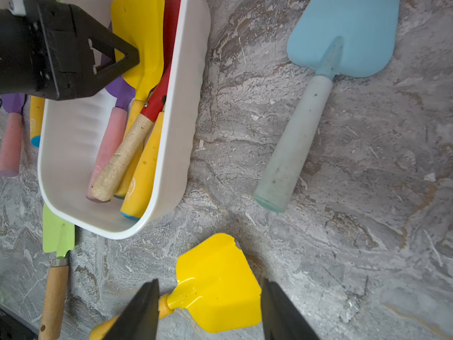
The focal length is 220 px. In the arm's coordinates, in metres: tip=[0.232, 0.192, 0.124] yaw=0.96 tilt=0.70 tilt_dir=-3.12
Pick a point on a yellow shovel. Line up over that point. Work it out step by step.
Yellow shovel: pixel (216, 291)
Where the gripper would land: (271, 238)
Gap right in the image ≈ -0.049 m
Gap up in the image ≈ -0.050 m
Image right, in the arm's axes = (cos(yaw), sin(yaw)) = (cos(0.96), sin(0.96)) = (0.574, 0.819)
Image up, in the arm's axes = (-sin(yaw), cos(yaw)) = (-0.819, 0.574)
Move = gap right × image right + gap up × image up = -0.049 × (0.574, 0.819) + (-0.050) × (-0.819, 0.574) = (0.013, -0.069) m
Target = tip + move = (0.232, 0.192) + (0.013, -0.069) = (0.245, 0.123) m
Distance to move = √(0.013² + (-0.069)²) = 0.070 m
Lined up already (within 0.02 m)? 0.070 ≥ 0.02, so no
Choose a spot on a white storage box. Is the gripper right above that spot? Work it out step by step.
White storage box: pixel (74, 125)
Where the gripper would land: (271, 238)
Gap right in the image ≈ -0.211 m
Gap up in the image ≈ 0.105 m
Image right, in the arm's axes = (cos(yaw), sin(yaw)) = (cos(0.96), sin(0.96)) = (0.574, 0.819)
Image up, in the arm's axes = (-sin(yaw), cos(yaw)) = (-0.819, 0.574)
Move = gap right × image right + gap up × image up = -0.211 × (0.574, 0.819) + 0.105 × (-0.819, 0.574) = (-0.207, -0.113) m
Target = tip + move = (0.232, 0.192) + (-0.207, -0.113) = (0.025, 0.079) m
Distance to move = √((-0.207)² + (-0.113)²) = 0.236 m
Lined up (within 0.02 m)? 0.236 ≥ 0.02, so no
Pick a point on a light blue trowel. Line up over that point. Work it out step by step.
Light blue trowel: pixel (342, 39)
Where the gripper would land: (271, 238)
Gap right in the image ≈ 0.059 m
Gap up in the image ≈ 0.151 m
Image right, in the arm's axes = (cos(yaw), sin(yaw)) = (cos(0.96), sin(0.96)) = (0.574, 0.819)
Image up, in the arm's axes = (-sin(yaw), cos(yaw)) = (-0.819, 0.574)
Move = gap right × image right + gap up × image up = 0.059 × (0.574, 0.819) + 0.151 × (-0.819, 0.574) = (-0.090, 0.135) m
Target = tip + move = (0.232, 0.192) + (-0.090, 0.135) = (0.142, 0.327) m
Distance to move = √((-0.090)² + 0.135²) = 0.162 m
Lined up already (within 0.02 m)? 0.162 ≥ 0.02, so no
